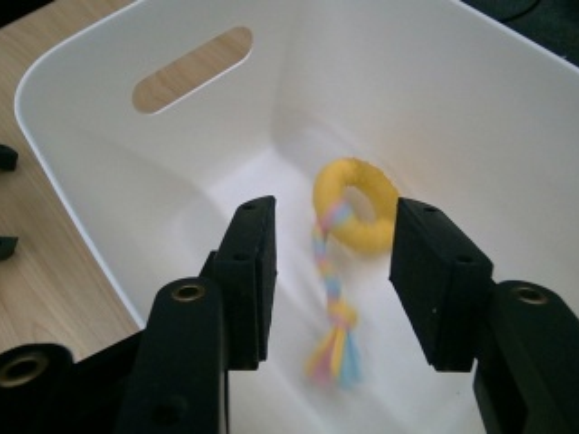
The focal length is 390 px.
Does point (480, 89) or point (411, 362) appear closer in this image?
point (480, 89)

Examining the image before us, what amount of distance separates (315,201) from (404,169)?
0.066 m

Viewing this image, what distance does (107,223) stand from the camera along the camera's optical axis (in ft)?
0.629

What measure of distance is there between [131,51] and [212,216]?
5.00 inches

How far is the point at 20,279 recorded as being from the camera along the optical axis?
29.1cm

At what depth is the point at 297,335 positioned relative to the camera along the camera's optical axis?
0.253m

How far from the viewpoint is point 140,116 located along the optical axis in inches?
8.98

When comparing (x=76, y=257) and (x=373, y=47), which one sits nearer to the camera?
(x=373, y=47)

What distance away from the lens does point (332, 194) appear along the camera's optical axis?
0.264 meters

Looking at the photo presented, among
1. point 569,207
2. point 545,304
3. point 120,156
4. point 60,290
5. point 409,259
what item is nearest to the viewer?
point 545,304

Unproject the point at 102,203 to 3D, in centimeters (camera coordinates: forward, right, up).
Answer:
(20.9, -9.8, 0.7)

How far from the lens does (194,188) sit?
0.294 metres

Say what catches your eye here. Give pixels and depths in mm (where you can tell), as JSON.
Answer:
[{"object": "yellow ring toy", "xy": [355, 207]}, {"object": "white bin", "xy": [502, 127], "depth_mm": 188}]

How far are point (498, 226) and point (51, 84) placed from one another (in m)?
0.245

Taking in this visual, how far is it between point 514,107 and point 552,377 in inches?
6.32

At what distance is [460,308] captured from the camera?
75 millimetres

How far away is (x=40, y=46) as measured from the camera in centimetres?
40.9

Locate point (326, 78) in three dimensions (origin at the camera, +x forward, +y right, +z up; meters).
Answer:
(0.272, 0.026, 0.096)
